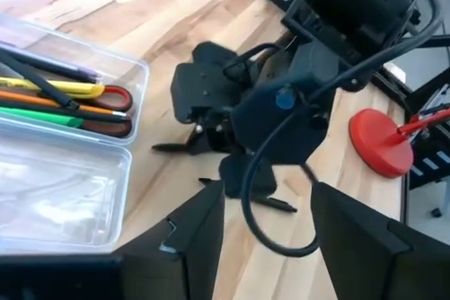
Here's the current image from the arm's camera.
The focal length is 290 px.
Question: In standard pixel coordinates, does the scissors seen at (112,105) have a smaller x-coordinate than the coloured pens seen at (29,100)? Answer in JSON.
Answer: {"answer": "no"}

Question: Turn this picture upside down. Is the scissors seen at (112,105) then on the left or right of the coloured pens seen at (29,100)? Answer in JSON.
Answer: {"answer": "left"}

